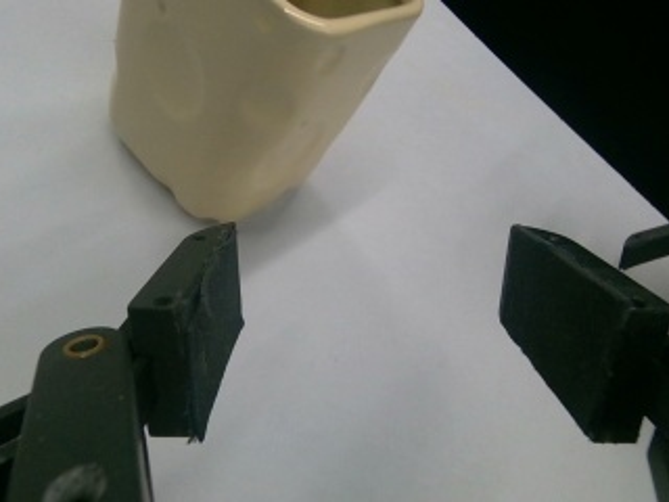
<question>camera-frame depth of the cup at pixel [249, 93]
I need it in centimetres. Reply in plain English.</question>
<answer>From where the picture was taken, the cup at pixel [249, 93] is about 14.3 centimetres away.</answer>
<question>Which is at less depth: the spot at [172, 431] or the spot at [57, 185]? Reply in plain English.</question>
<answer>Comparing the spot at [172, 431] with the spot at [57, 185], the nearer to the camera is the spot at [172, 431].</answer>
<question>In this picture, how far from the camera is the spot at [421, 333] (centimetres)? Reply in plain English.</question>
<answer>The spot at [421, 333] lies at roughly 23.3 centimetres from the camera.</answer>
